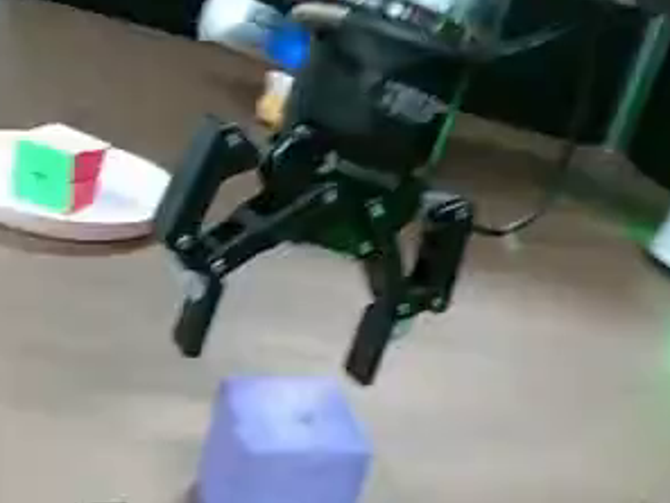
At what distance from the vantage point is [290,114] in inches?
17.11

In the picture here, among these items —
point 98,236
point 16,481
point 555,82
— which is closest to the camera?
point 16,481

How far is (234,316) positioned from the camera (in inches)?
24.44

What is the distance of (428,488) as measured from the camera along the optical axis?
0.49 metres

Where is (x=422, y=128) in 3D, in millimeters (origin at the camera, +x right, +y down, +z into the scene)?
(43, -60, 422)

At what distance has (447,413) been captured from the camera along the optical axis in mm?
572

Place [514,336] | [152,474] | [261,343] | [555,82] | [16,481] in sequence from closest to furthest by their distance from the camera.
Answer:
[16,481]
[152,474]
[261,343]
[514,336]
[555,82]

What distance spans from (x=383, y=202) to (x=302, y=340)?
207 mm

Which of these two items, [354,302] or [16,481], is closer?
[16,481]

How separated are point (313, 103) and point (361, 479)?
17.8 cm

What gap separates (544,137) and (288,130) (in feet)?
4.15

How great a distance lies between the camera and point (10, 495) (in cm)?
41.0

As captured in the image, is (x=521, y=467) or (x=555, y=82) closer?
(x=521, y=467)

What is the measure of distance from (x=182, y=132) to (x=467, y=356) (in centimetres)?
47.3

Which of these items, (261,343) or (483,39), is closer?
(483,39)

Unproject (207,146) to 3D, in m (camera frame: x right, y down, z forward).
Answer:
(-0.059, -0.050, 0.426)

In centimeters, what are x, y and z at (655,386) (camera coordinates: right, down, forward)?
(26.3, 11.1, 69.9)

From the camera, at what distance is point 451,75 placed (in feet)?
1.39

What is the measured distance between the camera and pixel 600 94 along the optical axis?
1.62m

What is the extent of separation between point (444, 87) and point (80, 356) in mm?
265

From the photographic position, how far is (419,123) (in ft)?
1.38

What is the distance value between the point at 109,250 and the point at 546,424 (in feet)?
1.11

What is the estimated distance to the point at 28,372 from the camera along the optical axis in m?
0.50
